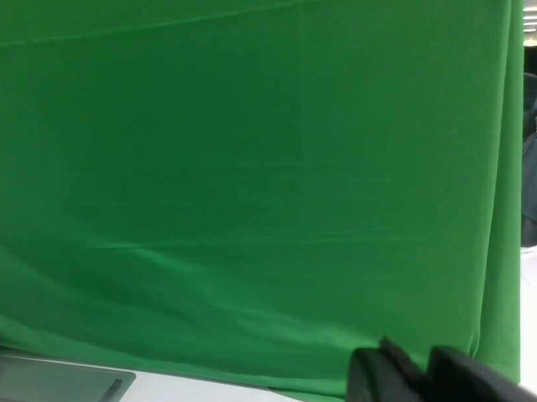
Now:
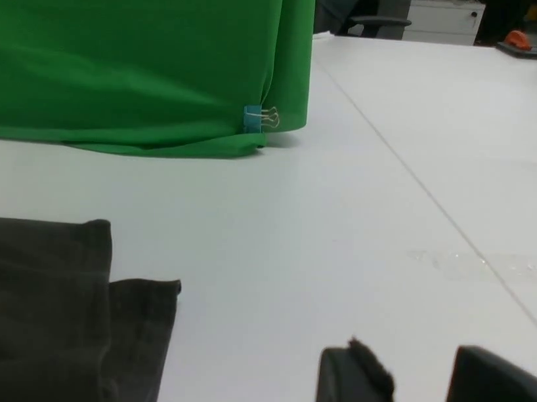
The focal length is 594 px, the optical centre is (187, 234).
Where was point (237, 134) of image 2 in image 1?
hidden
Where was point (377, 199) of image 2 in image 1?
out of view
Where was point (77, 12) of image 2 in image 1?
[288, 280]
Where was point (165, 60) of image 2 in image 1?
[367, 320]
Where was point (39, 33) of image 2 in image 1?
[254, 295]
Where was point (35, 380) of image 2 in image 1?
out of view
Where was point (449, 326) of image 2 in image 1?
out of view
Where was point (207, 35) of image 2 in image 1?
[409, 300]
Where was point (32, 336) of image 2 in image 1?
out of view
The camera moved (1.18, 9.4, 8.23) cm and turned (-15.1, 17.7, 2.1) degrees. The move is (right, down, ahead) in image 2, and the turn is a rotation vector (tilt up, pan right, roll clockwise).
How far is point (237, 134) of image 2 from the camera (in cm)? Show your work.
Same point in image 1: hidden, so can't triangulate
Depth ~ 67.1 cm
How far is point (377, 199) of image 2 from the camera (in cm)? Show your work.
Same point in image 1: out of view, so can't triangulate
Depth ~ 58.4 cm
